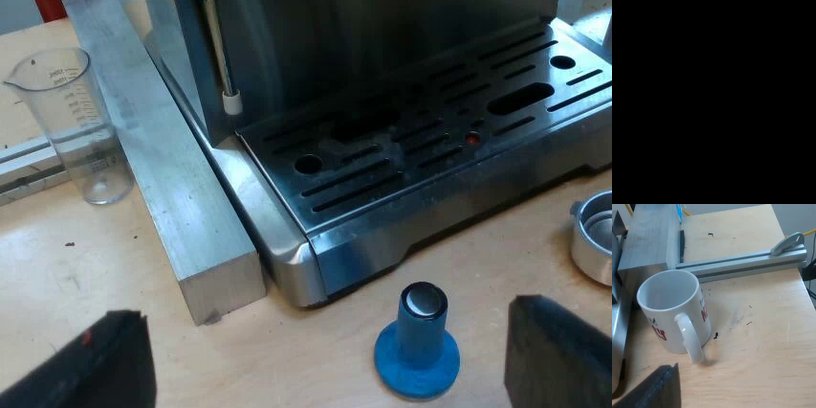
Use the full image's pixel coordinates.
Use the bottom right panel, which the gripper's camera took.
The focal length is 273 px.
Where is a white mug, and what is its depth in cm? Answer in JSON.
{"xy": [672, 312], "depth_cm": 33.6}
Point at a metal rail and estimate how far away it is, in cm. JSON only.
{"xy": [745, 262], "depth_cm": 49.0}
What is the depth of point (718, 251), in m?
0.57
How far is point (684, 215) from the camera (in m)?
0.72
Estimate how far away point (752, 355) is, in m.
0.39
